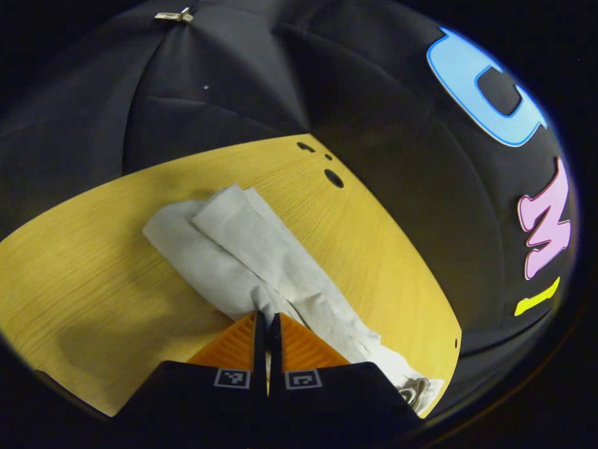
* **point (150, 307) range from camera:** 0.096 m
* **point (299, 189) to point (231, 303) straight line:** 0.217 m
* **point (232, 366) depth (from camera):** 0.066 m
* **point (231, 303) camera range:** 0.126 m
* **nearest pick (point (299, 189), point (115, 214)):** point (115, 214)
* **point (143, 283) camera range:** 0.102 m
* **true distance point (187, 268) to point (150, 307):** 0.042 m
